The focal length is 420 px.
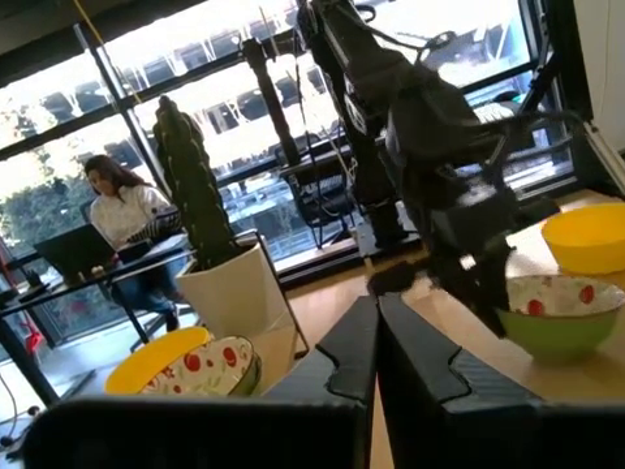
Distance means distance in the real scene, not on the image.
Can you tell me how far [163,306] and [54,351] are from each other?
158.0 centimetres

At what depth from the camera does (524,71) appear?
10.170ft

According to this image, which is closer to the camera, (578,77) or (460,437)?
(460,437)

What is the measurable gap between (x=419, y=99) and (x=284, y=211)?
3.110 metres

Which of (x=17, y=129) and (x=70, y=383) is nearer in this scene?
(x=70, y=383)

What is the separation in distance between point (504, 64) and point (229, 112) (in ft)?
6.961

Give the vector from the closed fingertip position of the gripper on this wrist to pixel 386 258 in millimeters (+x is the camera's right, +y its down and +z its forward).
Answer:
(115, 23, 635)

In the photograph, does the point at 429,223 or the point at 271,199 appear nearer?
the point at 429,223

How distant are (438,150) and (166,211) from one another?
229.2 centimetres

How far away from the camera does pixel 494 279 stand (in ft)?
1.199

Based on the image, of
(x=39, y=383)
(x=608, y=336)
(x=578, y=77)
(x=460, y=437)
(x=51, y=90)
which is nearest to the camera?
(x=460, y=437)

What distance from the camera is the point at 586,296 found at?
1.259 ft

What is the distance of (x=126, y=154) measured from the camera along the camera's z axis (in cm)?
336.4

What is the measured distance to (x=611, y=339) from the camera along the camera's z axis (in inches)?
14.61

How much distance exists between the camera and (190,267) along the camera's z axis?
62.9cm

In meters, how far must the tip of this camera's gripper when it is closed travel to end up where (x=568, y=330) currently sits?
0.298

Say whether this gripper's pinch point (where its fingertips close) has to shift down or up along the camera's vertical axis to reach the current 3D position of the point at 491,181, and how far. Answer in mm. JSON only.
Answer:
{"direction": "up", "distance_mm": 63}

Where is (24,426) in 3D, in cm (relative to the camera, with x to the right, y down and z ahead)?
(-165.2, 110.3, 248.6)

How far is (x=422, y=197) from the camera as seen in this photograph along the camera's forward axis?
1.229ft

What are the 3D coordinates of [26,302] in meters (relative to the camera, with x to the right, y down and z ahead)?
(-1.379, 0.331, 2.102)

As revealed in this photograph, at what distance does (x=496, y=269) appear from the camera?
0.364m

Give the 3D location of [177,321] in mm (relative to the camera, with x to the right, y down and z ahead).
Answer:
(-913, 591, 2919)

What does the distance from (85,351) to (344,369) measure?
3.872 metres

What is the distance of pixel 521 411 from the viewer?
0.117 feet

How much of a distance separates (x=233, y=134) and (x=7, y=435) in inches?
93.75

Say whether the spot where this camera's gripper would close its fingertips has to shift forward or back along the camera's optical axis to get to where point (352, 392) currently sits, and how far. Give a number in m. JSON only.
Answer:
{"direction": "back", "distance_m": 0.050}

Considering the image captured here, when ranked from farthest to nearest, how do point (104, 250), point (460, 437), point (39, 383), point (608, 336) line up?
point (39, 383)
point (104, 250)
point (608, 336)
point (460, 437)
